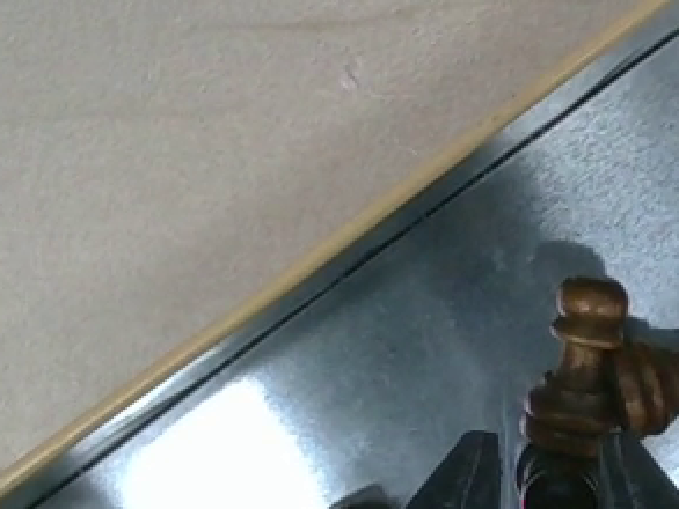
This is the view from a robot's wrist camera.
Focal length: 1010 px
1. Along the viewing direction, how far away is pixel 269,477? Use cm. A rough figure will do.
18 centimetres.
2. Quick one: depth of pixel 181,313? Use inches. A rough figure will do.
7 inches.
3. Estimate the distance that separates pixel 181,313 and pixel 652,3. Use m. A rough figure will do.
0.09 metres.
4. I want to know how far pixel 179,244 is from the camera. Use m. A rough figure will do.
0.18 metres.
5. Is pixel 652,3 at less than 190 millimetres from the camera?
Yep.
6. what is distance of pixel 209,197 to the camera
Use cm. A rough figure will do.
18 centimetres.
